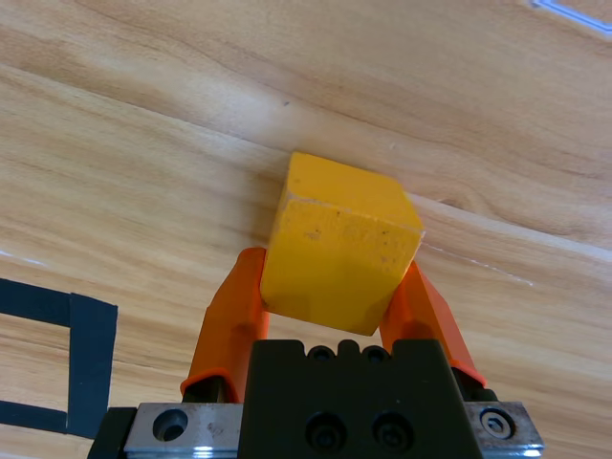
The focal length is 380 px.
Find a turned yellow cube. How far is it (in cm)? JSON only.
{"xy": [347, 233], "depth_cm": 10.5}
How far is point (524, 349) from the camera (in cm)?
17.7
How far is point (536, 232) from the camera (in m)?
0.146
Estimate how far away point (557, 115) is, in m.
0.124
